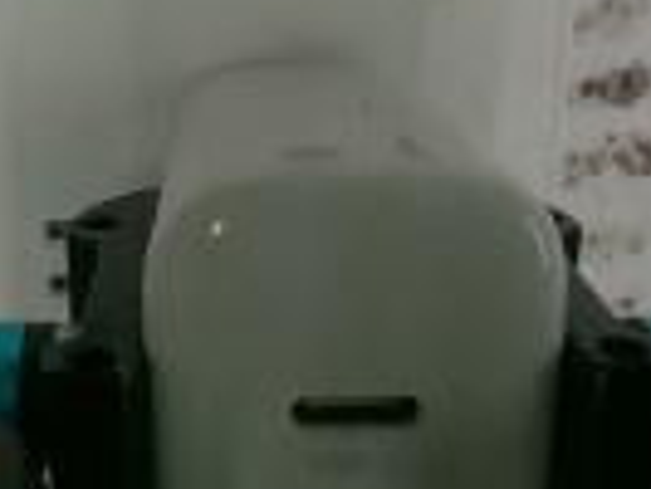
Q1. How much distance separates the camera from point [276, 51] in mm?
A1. 115 millimeters

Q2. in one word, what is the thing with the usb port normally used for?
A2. charging

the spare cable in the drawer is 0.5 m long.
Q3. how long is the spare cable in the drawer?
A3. the spare cable is 0.5 m long.

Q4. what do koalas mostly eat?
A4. eucalyptus leaves

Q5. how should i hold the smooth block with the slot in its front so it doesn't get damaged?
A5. grip its sides gently, don't drop it

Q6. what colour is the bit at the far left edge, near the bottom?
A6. it's a teal blue.

